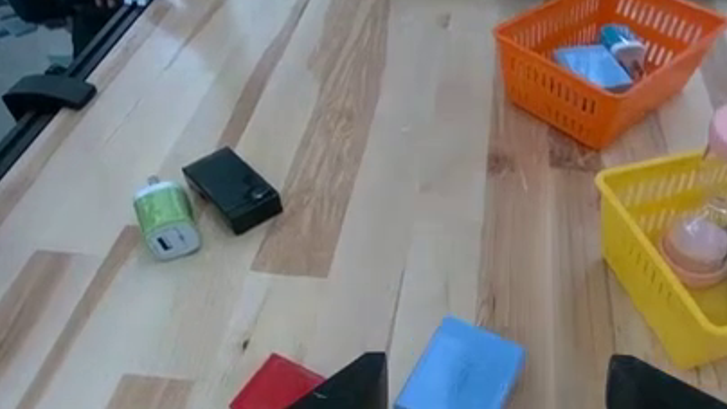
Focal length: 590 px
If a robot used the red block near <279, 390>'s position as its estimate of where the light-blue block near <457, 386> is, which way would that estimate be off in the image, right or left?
left
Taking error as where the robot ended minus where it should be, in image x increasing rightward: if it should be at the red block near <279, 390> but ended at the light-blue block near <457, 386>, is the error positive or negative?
positive
